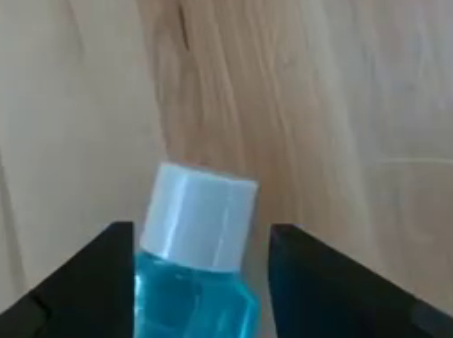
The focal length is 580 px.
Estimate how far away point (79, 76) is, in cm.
14.6
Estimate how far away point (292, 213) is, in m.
0.135
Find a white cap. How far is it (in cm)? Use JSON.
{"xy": [196, 228], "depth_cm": 12.3}
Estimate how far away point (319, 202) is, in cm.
13.4
